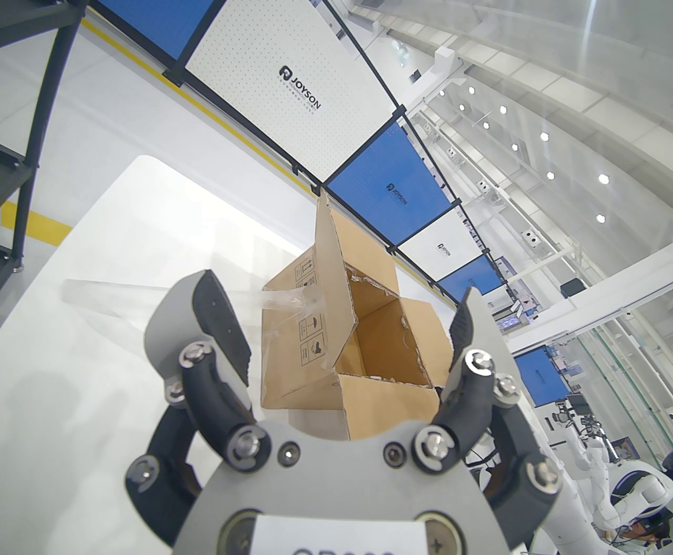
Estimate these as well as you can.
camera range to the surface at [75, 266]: 0.30 m
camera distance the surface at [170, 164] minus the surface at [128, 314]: 1.10 m
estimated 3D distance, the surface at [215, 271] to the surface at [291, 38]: 2.23 m
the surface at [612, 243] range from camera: 4.66 m
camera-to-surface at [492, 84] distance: 5.23 m
